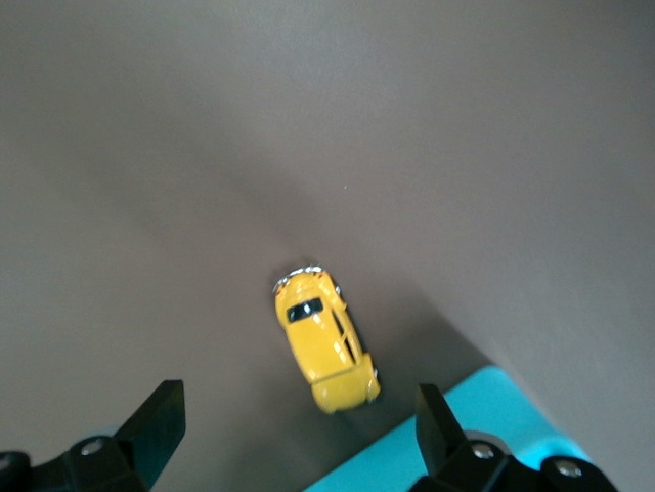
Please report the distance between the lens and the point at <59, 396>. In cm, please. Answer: 32.3 centimetres
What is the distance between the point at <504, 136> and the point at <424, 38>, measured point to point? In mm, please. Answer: 84 millimetres
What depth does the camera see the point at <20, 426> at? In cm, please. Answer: 33.0 centimetres
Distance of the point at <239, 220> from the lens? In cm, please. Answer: 28.8 centimetres
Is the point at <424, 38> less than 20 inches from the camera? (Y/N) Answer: Y
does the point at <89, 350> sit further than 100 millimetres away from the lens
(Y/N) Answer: Y
